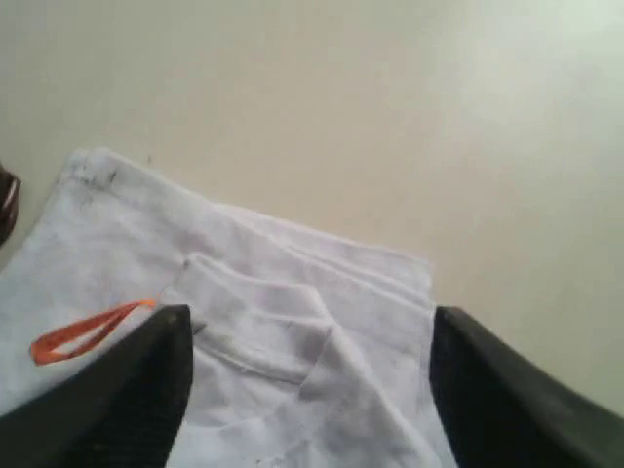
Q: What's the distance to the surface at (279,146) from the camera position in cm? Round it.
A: 27
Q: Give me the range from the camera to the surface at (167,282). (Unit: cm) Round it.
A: 24
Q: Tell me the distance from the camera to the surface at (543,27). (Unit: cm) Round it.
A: 30
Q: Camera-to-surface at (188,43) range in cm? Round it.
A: 31
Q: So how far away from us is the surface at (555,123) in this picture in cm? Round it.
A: 27
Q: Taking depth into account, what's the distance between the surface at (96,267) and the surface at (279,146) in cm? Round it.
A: 12
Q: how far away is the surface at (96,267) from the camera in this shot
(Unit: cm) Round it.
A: 24
